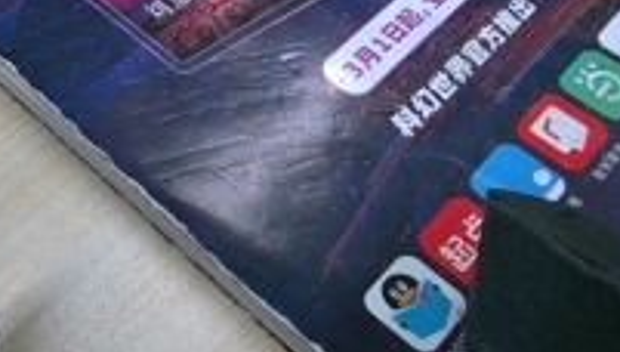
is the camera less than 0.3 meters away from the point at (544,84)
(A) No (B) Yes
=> (B)
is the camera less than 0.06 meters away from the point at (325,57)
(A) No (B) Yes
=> (A)
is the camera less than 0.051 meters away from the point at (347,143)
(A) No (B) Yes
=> (A)
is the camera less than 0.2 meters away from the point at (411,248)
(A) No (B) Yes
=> (B)
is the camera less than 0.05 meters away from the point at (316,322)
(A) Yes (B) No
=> (B)
